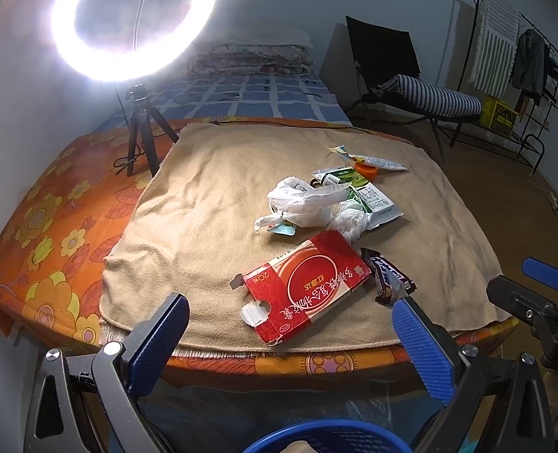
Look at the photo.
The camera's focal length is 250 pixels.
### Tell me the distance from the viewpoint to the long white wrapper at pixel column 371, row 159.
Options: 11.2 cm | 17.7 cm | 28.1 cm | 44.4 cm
44.4 cm

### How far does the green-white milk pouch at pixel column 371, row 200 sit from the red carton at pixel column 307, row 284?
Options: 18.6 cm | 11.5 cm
18.6 cm

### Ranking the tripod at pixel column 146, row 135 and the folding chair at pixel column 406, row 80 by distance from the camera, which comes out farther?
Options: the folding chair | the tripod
the folding chair

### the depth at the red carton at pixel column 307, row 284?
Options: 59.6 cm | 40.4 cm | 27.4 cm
27.4 cm

